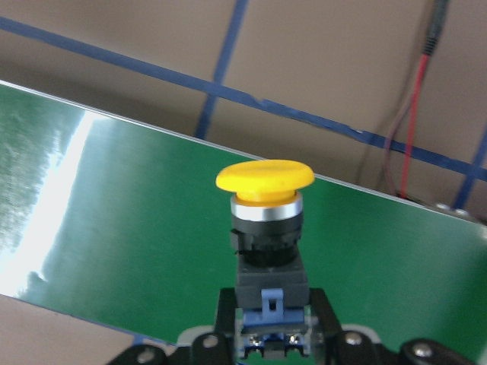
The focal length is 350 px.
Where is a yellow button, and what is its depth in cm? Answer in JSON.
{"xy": [268, 182], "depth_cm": 13.2}
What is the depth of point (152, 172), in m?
0.246
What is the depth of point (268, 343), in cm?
12.7
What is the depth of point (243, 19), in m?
0.295
